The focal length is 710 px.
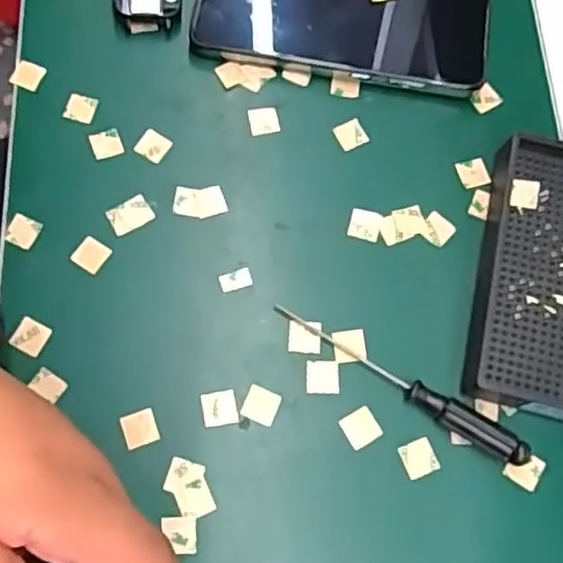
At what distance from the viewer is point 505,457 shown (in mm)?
334

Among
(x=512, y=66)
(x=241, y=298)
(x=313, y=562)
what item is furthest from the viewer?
(x=512, y=66)

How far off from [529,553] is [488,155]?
0.200 meters

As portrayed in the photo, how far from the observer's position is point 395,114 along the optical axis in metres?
0.398

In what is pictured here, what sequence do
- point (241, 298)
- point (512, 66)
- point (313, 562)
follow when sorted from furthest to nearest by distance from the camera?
point (512, 66)
point (241, 298)
point (313, 562)

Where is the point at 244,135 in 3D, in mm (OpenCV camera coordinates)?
(-20, -79, 383)

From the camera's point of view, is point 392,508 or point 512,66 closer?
point 392,508

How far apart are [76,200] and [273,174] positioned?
104mm

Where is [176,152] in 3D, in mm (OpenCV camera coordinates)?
(-56, -69, 377)

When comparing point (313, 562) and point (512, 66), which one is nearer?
point (313, 562)

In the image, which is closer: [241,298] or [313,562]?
[313,562]

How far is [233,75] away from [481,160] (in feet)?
0.469

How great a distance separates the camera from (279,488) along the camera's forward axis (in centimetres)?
33.1

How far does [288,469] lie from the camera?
1.095 ft

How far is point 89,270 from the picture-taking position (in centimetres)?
35.3

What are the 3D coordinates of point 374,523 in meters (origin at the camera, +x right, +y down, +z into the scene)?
(0.042, 0.110, 0.331)

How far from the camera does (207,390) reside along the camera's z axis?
33.9 centimetres

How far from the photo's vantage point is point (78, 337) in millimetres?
344

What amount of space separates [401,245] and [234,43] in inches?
5.77

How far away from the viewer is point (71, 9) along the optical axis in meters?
0.400

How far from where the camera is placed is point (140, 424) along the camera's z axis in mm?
331

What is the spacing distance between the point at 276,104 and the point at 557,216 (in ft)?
0.517
